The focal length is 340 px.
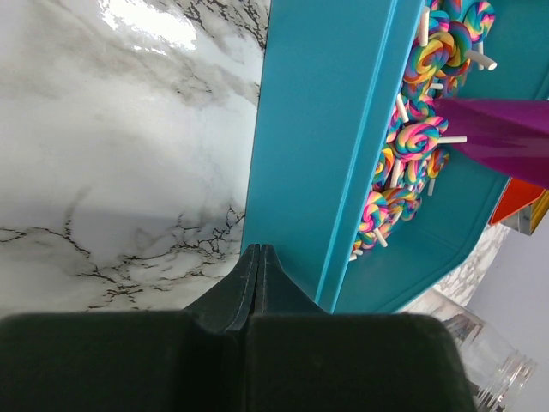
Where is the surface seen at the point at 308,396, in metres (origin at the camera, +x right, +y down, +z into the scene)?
(0.003, 0.016, 0.029)

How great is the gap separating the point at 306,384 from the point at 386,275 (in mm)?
203

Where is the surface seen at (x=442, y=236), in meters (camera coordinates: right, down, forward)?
(0.130, 0.021, 0.263)

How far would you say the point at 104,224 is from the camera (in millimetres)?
120

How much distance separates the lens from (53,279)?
0.117 m

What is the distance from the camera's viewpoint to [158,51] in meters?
0.106

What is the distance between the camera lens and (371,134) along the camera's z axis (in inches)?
4.05

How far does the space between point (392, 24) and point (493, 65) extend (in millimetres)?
131

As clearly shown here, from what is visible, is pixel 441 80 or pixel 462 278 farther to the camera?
pixel 462 278

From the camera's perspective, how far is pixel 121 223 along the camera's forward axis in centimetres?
12.4

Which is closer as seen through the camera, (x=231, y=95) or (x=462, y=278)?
(x=231, y=95)

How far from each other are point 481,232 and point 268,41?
0.214m

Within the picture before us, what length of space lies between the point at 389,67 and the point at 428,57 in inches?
3.60

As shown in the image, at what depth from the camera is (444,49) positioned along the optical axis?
17.4 cm

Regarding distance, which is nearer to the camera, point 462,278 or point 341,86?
point 341,86

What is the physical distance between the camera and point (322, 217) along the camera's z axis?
4.71 inches

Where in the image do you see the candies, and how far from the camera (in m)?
(418,142), 0.196 m

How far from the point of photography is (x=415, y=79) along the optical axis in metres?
0.171
